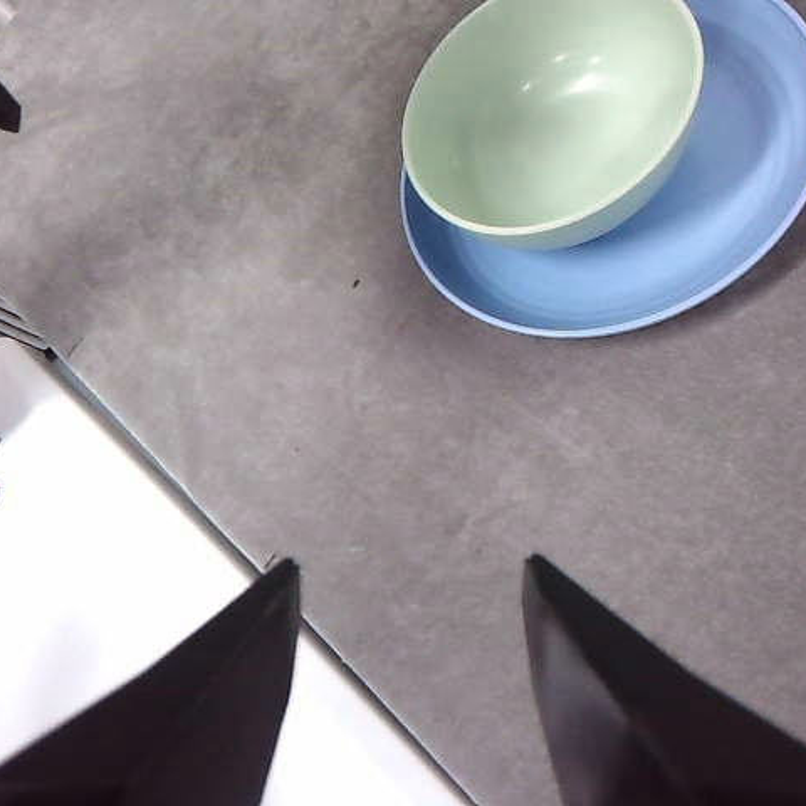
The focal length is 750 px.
**If the left half of the photo were blacked out, could you still see the part of the bowl seen at (549, 109)?**
Yes

**If this photo were rotated 180 degrees, which side would the bowl seen at (549, 109) be on, right or left?**
Left

**Does a rightward nudge carry the blue plate seen at (748, 172) toward the centre or away from the centre of the image?**
Away from the centre

